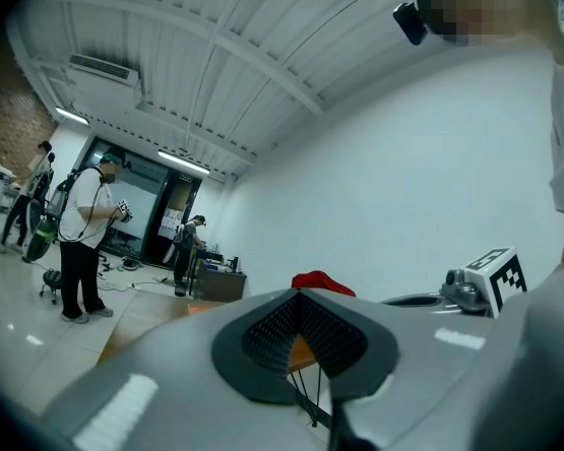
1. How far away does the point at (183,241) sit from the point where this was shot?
Close to 2.603 meters.
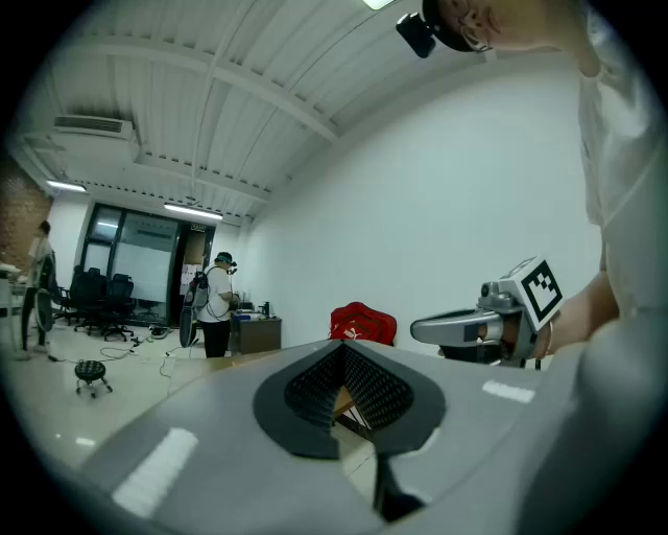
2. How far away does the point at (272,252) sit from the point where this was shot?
Close to 2.126 meters.
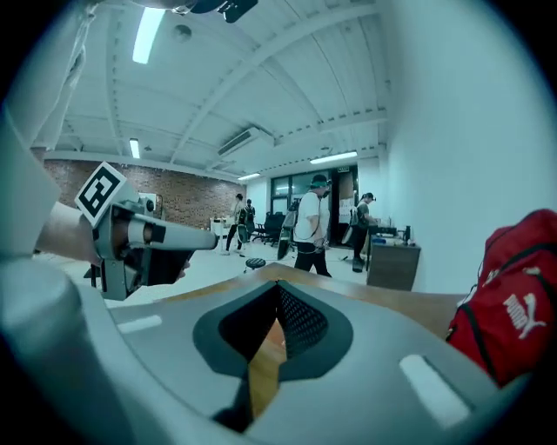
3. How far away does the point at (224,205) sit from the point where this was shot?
Close to 5.203 meters.
